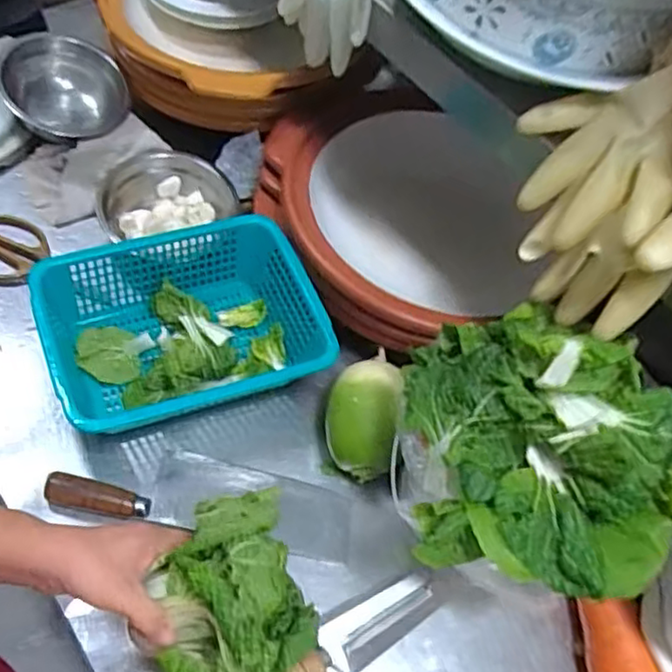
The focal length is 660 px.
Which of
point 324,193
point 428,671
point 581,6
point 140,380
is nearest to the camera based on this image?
point 581,6

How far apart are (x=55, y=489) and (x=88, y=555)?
0.207 meters

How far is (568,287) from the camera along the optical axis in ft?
1.979

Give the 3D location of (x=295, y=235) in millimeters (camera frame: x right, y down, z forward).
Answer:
(-53, -118, 799)

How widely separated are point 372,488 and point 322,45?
1.548ft

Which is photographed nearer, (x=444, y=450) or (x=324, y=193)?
(x=444, y=450)

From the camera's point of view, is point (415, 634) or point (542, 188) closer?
point (542, 188)

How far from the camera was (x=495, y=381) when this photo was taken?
1.846 ft

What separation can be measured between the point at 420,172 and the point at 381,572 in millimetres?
485

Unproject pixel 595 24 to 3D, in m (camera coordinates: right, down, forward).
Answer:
(0.184, -0.228, 0.548)

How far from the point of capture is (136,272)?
2.449 ft

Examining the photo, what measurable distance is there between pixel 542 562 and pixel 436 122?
0.572 metres

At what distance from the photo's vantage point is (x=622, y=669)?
61.7 cm

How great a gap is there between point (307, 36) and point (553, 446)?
1.549 ft

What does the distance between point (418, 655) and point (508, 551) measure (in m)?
0.198

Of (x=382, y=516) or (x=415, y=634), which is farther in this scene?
(x=382, y=516)

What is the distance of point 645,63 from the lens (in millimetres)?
583

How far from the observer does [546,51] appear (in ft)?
1.871

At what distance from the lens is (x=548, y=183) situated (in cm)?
58.2

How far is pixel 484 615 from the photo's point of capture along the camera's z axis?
67.5 cm

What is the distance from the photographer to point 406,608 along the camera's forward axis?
65.8 centimetres

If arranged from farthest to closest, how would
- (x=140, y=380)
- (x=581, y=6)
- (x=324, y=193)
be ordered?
(x=324, y=193) → (x=140, y=380) → (x=581, y=6)

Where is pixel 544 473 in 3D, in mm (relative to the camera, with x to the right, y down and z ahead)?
(152, 106, 533)
